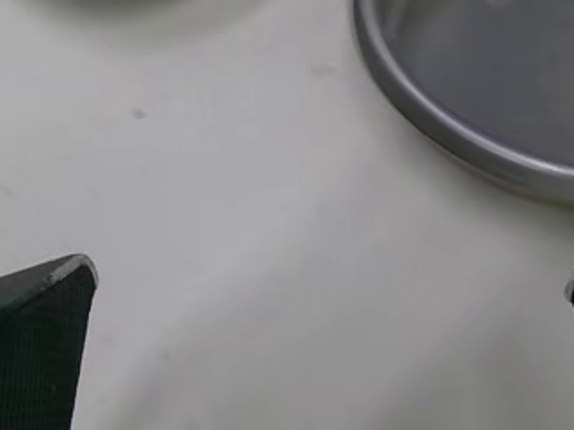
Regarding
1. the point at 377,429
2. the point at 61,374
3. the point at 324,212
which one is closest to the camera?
the point at 61,374

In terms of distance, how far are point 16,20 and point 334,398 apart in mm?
150

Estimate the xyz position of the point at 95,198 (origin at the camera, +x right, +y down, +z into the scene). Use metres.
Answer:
(-0.051, -0.004, 0.182)

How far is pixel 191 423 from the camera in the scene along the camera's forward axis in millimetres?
152

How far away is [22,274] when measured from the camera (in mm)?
90

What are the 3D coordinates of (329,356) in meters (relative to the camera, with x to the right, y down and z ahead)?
(0.009, 0.031, 0.153)

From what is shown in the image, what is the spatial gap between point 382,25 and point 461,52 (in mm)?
27

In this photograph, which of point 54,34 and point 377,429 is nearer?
point 377,429

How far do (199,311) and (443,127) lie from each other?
7.0cm

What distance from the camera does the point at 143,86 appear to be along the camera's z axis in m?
0.19

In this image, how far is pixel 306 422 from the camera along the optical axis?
0.485 ft

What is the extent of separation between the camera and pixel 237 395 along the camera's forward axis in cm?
15.3

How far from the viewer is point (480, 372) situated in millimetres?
144

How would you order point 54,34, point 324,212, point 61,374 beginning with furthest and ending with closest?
point 54,34 > point 324,212 > point 61,374

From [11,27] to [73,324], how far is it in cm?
15.0

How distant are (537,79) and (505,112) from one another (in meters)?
0.01

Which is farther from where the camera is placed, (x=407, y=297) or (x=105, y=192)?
(x=105, y=192)

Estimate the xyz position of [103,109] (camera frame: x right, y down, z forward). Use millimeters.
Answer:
(-51, -29, 193)

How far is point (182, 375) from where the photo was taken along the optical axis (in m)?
0.16

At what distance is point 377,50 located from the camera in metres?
0.15

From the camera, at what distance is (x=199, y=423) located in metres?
0.15

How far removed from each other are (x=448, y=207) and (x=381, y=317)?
0.102 ft
